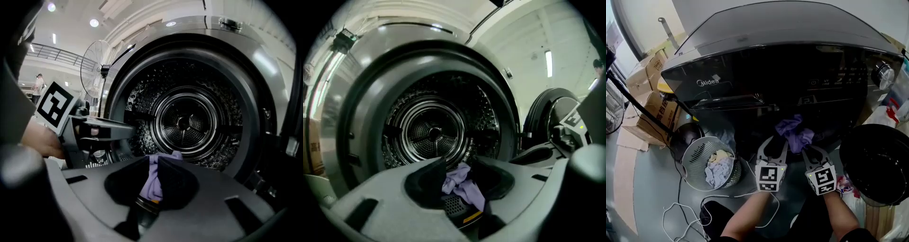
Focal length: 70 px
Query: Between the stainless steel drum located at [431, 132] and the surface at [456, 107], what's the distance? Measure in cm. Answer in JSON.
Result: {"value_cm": 29.3}
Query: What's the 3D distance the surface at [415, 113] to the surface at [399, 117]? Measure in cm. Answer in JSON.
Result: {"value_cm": 11.2}
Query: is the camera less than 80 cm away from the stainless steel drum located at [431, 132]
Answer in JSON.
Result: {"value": true}
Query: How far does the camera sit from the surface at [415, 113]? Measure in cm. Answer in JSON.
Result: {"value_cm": 47.7}
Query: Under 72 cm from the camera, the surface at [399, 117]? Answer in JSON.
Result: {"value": true}
